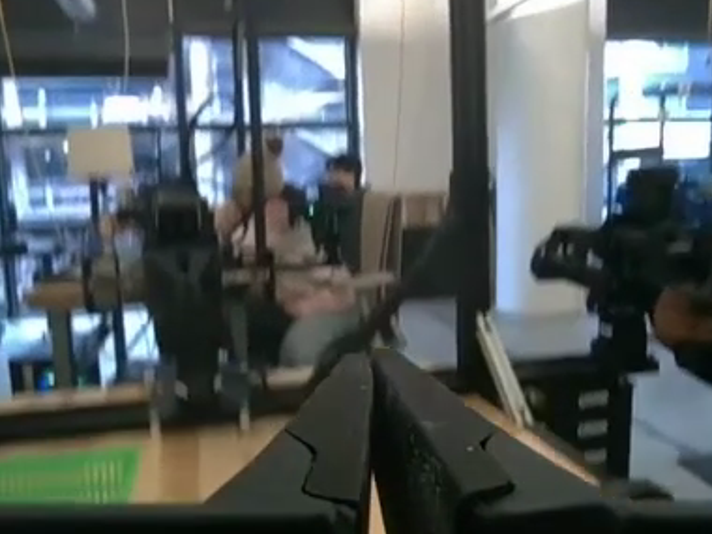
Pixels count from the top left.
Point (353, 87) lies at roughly 429.2 centimetres from the camera.
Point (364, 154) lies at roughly 425.1 centimetres from the camera.
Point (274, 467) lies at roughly 6.4 centimetres from the camera.
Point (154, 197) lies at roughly 59.5 centimetres from the camera.
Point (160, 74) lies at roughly 395.8 centimetres from the camera.
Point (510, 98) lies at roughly 411.0 centimetres from the camera.
